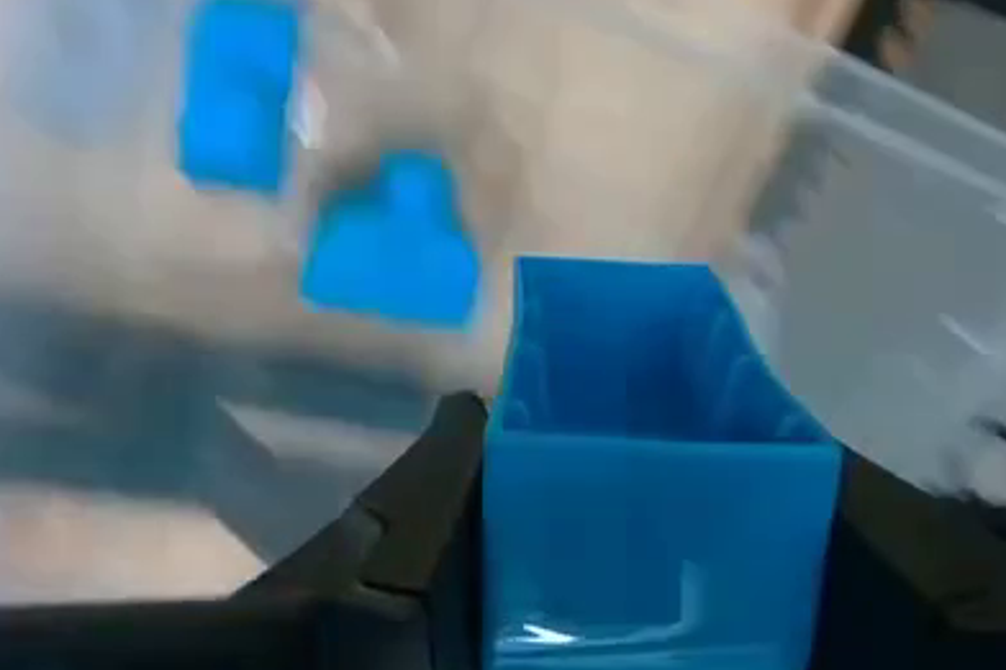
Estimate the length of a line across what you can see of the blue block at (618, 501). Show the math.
Real size ~ 3.2 cm
Edges: (487, 498), (836, 508)
Size in pixels = sqrt((836 - 487)**2 + (508 - 498)**2) = 349 px
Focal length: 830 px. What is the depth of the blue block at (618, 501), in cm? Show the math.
Depth = focal length * real size / size in pixels = 830 * 3.2 / 349 = 7.6 cm
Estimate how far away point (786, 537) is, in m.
0.077
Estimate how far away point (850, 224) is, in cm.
37.5
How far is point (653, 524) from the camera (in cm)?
7.6
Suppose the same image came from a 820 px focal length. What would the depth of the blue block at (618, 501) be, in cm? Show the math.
Depth = focal length * real size / size in pixels = 820 * 3.2 / 349 = 7.5 cm
